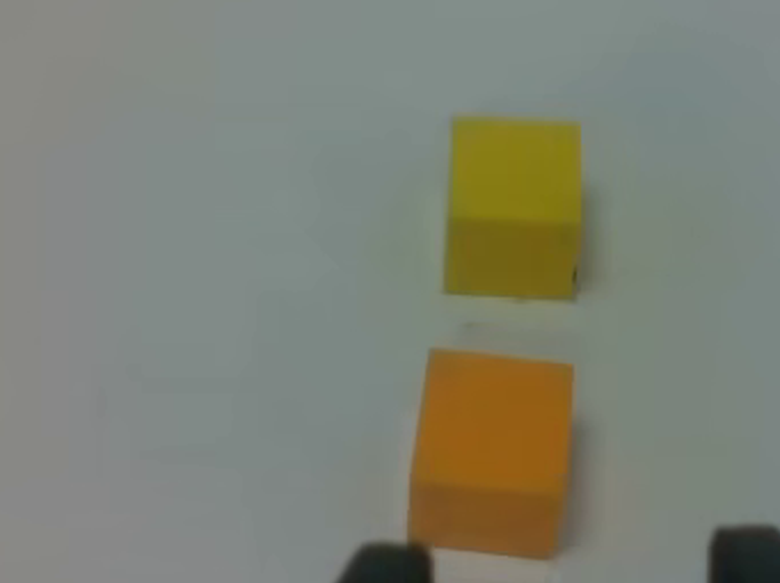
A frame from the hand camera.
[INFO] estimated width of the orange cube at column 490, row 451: 4.2 centimetres
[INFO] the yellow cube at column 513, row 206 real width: 4.0 centimetres
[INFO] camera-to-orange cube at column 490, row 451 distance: 36.3 centimetres
